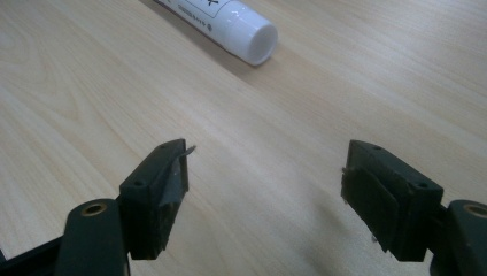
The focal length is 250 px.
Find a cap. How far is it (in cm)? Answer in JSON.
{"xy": [250, 41], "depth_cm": 14.8}
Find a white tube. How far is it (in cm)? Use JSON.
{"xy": [237, 28], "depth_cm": 14.9}
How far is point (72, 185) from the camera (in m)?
0.135
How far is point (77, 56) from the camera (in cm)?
18.4
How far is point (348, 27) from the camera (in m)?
0.186
